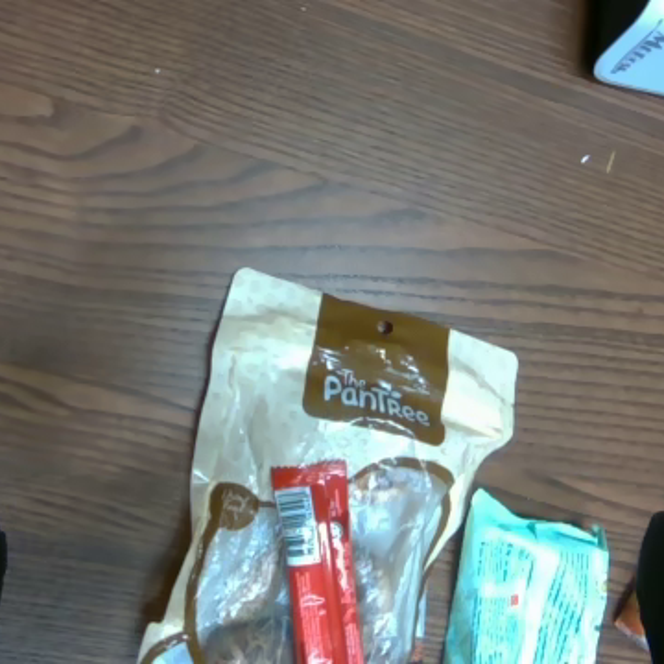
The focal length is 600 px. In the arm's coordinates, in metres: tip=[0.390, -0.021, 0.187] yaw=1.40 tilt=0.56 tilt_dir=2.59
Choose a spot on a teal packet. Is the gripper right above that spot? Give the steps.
Teal packet: at (522, 589)
Spot straight below the gripper: (220, 433)
Gap right in the picture ≈ 0.146 m
Gap up in the picture ≈ -0.075 m
Picture right, in the arm's axes = (cos(yaw), sin(yaw)) = (cos(1.40), sin(1.40)) = (0.170, 0.985)
Picture up, in the arm's axes = (-sin(yaw), cos(yaw)) = (-0.985, 0.170)
Move = gap right · picture right + gap up · picture up = 0.146 · (0.170, 0.985) + (-0.075) · (-0.985, 0.170) = (0.099, 0.131) m
Goal = tip + move = (0.390, -0.021) + (0.099, 0.131) = (0.489, 0.110) m
Distance to move = √(0.099² + 0.131²) = 0.164 m
Lined up (within 0.02 m)? 0.164 ≥ 0.02, so no
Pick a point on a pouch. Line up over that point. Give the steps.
Pouch: at (366, 452)
Spot straight below the gripper: (220, 433)
Gap right in the picture ≈ 0.064 m
Gap up in the picture ≈ -0.007 m
Picture right, in the arm's axes = (cos(yaw), sin(yaw)) = (cos(1.40), sin(1.40)) = (0.170, 0.985)
Picture up, in the arm's axes = (-sin(yaw), cos(yaw)) = (-0.985, 0.170)
Move = gap right · picture right + gap up · picture up = 0.064 · (0.170, 0.985) + (-0.007) · (-0.985, 0.170) = (0.018, 0.062) m
Goal = tip + move = (0.390, -0.021) + (0.018, 0.062) = (0.408, 0.041) m
Distance to move = √(0.018² + 0.062²) = 0.065 m
Lined up already (within 0.02 m)? 0.065 ≥ 0.02, so no
